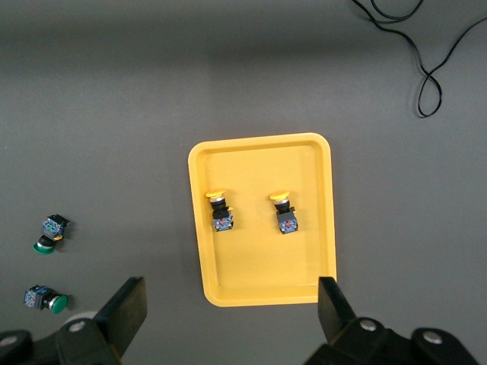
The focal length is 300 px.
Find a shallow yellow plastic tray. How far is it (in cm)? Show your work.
Pixel: (254, 265)
Edge pixels: (258, 138), (268, 304)
Size in the image = sqrt((268 - 258)**2 + (304 - 138)**2) = 166 px
Physical size ~ 33.7 cm
Depth = focal length * physical size / size in the image = 300 * 33.7 / 166 = 60.9 cm
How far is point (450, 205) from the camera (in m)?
0.564
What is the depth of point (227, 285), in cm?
62.1
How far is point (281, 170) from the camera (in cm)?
57.6
